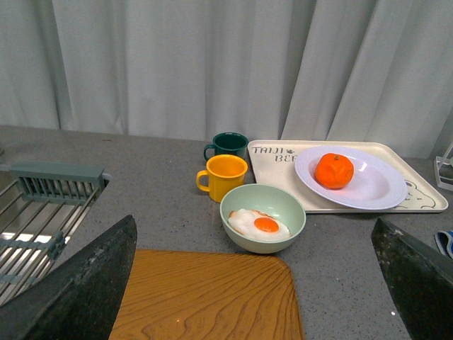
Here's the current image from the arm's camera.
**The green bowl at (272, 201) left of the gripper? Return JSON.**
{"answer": false}

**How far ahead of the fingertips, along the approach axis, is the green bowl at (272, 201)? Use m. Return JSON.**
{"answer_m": 0.333}

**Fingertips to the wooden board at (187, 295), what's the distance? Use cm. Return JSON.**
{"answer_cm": 30.7}

